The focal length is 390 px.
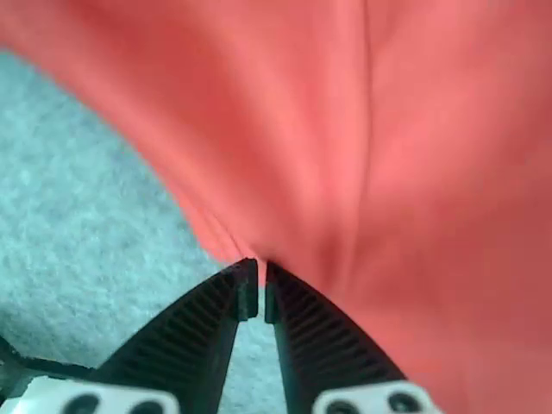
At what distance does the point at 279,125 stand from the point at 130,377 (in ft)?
0.265

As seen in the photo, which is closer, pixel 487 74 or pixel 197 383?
pixel 197 383

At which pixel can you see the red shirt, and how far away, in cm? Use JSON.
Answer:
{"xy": [388, 172], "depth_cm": 13.0}

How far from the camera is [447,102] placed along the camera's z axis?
12.1cm

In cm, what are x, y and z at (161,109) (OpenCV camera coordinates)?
(-3.8, -3.0, 12.2)

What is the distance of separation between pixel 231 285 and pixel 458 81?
0.304 ft

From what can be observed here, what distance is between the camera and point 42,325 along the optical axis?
193mm

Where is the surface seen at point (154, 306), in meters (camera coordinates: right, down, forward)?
(-0.059, 0.045, 0.178)

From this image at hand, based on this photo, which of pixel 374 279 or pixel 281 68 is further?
pixel 374 279

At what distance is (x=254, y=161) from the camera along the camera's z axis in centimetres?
13.0

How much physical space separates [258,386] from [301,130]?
0.143m

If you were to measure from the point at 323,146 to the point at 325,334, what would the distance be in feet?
0.193

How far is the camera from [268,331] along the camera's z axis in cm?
17.9

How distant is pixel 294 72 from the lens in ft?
0.376

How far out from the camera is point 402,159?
0.127 m

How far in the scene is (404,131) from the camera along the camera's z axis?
0.123 m

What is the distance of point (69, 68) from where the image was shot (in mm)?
118

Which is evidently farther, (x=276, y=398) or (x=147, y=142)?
(x=276, y=398)
